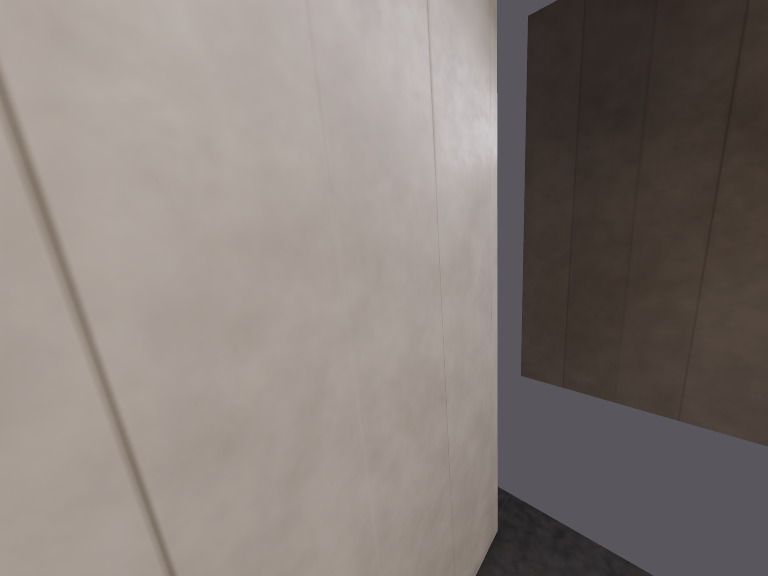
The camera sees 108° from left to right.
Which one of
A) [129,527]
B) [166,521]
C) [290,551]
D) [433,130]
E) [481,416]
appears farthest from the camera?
[481,416]

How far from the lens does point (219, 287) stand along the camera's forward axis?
1.106 feet

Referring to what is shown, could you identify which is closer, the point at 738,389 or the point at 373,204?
the point at 373,204

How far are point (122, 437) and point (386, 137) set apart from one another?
0.558 m

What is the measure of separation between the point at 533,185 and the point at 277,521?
220.3 centimetres

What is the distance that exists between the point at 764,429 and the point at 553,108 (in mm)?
2111

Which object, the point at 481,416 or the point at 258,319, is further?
the point at 481,416

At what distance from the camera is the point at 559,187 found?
1838 millimetres

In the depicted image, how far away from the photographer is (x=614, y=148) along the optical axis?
161.6 centimetres

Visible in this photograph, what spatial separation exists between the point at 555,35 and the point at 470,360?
2.071 metres

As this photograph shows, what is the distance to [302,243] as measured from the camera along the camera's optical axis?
41.2 centimetres

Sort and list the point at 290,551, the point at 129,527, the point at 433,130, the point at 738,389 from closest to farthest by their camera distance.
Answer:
1. the point at 129,527
2. the point at 290,551
3. the point at 433,130
4. the point at 738,389

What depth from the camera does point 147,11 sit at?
0.270 meters

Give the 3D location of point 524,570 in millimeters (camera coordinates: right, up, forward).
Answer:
(532, -1069, 1058)

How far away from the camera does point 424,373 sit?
679 mm

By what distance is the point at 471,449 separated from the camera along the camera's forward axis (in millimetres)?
923

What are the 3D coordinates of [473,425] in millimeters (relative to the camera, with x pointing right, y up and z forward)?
(294, -451, 918)

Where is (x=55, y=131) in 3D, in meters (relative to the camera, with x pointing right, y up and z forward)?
(-0.277, 0.132, 0.236)

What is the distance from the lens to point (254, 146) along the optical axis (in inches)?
13.85

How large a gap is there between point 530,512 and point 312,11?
1.812 m

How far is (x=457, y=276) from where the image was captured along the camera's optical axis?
75.3 cm

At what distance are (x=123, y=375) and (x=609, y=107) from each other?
231.2 cm

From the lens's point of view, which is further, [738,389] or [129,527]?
[738,389]
